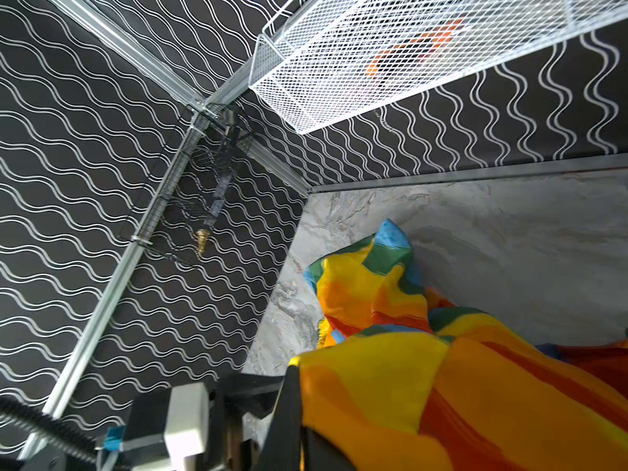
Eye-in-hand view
Operator: Pixel column 362, row 165 is how far from the camera? Measure in millimeters.
Robot: 712
Operator: How far is pixel column 508, row 101 beyond pixel column 472, row 16 as seen from the camera? Measure in millimeters.
Robot: 200
Operator: How far back from the lens is pixel column 596, row 112? Measure in millimeters.
Robot: 377
